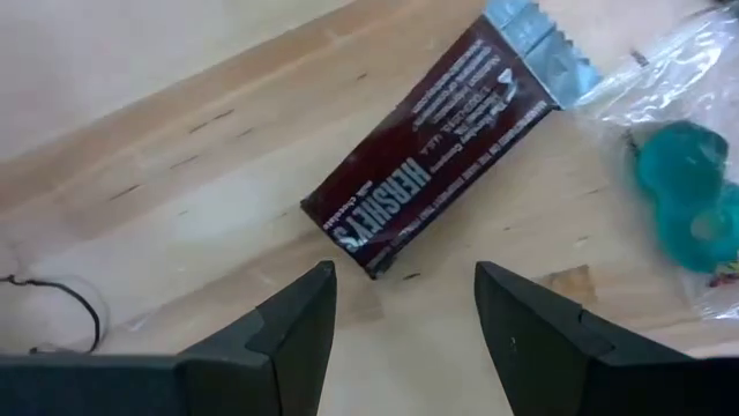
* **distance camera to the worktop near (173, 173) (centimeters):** 12
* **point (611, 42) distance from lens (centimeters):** 9
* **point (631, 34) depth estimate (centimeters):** 9
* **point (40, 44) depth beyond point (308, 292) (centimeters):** 3
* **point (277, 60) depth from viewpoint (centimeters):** 11
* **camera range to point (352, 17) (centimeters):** 10
